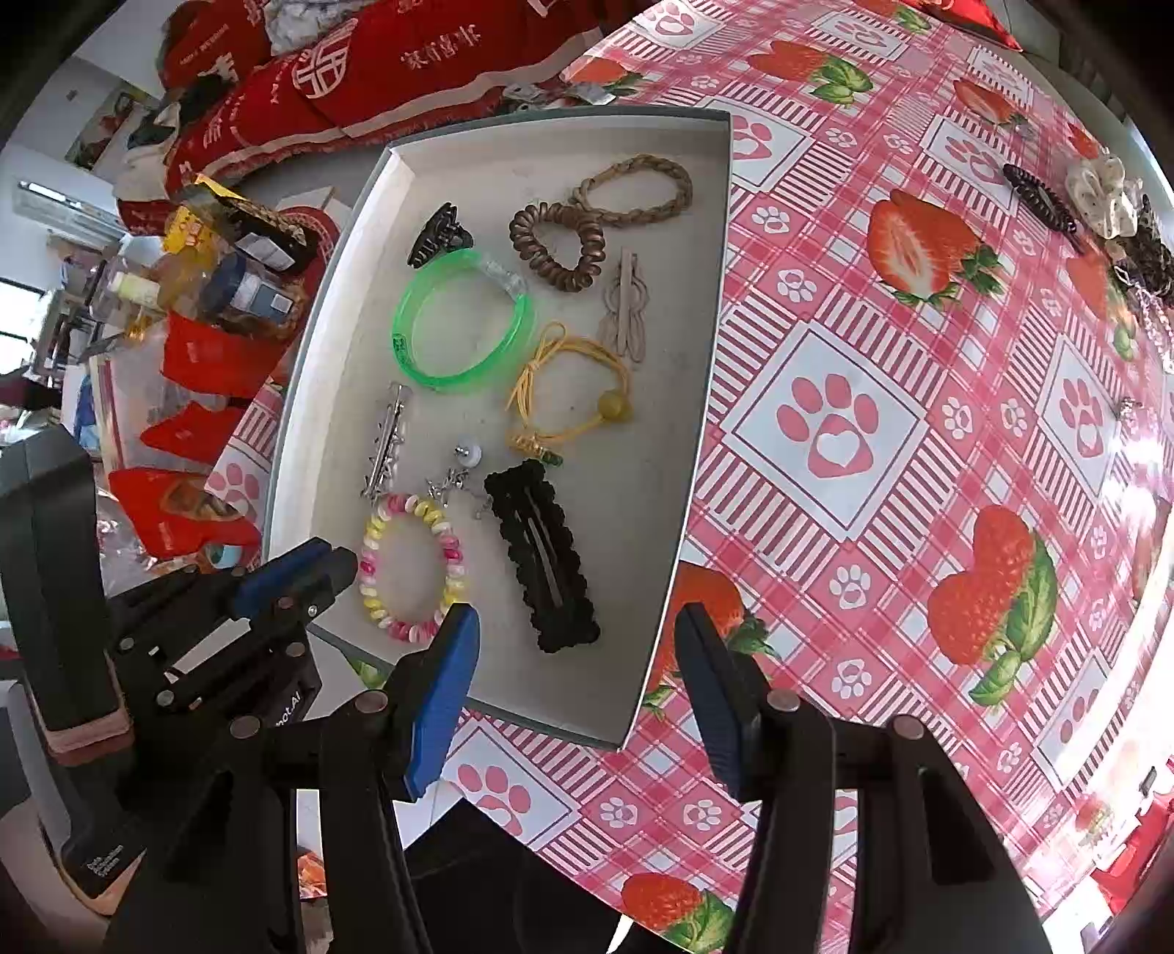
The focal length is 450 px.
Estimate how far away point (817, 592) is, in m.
0.16
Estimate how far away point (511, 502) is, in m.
0.19
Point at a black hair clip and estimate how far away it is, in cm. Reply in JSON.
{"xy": [442, 233], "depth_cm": 20.2}
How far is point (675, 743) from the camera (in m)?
0.18
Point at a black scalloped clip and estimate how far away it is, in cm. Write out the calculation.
Position in the image: (540, 541)
Endpoints: (513, 468), (573, 645)
Apparent size = sqrt((573 - 513)**2 + (645 - 468)**2) = 187 px
True size ~ 7.9 cm
Distance = focal length * true size / apparent size = 450 * 7.9 / 187 = 19.0 cm
